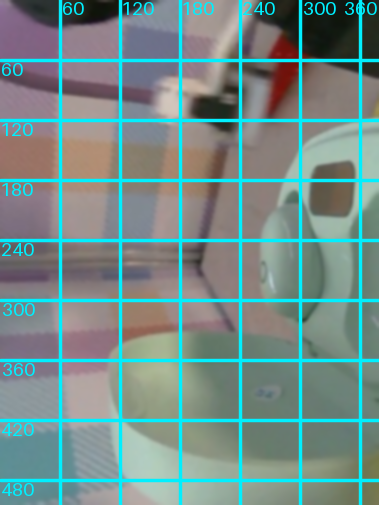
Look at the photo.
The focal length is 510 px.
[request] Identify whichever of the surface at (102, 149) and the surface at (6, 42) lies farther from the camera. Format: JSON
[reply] {"value": "surface at (102, 149)"}
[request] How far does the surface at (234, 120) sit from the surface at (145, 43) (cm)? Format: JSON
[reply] {"value_cm": 56.0}
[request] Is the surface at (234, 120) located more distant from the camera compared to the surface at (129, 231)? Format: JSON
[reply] {"value": false}
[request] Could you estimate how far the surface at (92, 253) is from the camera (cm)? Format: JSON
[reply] {"value_cm": 88.8}
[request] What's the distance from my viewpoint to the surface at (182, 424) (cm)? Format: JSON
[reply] {"value_cm": 7.1}
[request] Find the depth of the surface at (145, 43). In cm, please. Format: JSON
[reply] {"value_cm": 75.1}
